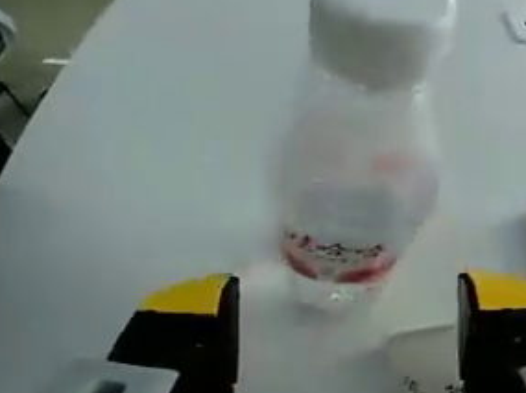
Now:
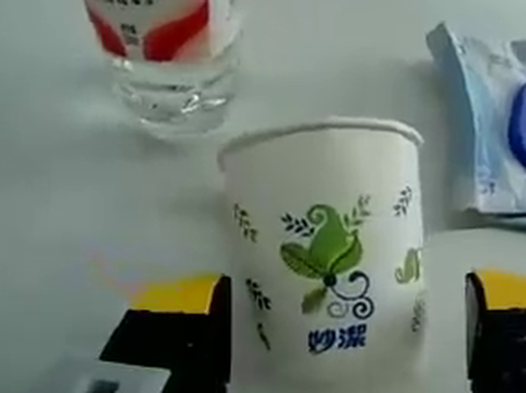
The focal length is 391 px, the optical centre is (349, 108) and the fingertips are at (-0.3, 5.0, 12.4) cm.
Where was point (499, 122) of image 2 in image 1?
out of view
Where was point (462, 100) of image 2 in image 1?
out of view
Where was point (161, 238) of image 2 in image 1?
[318, 391]
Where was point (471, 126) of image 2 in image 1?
out of view
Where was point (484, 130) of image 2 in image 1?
out of view
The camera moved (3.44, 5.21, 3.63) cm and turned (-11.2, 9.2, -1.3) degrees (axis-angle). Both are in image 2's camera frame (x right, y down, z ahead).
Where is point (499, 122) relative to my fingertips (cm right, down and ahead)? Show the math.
Same point in image 1: out of view, so can't triangulate
Depth ≈ 20.8 cm
Right of the camera ≈ 8.4 cm
Down from the camera ≈ 0.8 cm
Offset = (right, down, depth) − fingertips = (8.4, 0.8, 20.8) − (-0.3, 5.0, 12.4) = (8.7, -4.2, 8.4) cm
Would closing now pinch that exact spot? no
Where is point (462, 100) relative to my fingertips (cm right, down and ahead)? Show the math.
Same point in image 1: out of view, so can't triangulate
Depth ≈ 18.9 cm
Right of the camera = (x − centre x) × depth ÷ focal length = (462 − 349) × 18.9 ÷ 391 = 5.5 cm
Down from the camera = (y − centre y) × depth ÷ focal length = (100 − 108) × 18.9 ÷ 391 = -0.4 cm
Offset = (right, down, depth) − fingertips = (5.5, -0.4, 18.9) − (-0.3, 5.0, 12.4) = (5.8, -5.4, 6.5) cm
Would closing now pinch that exact spot? no
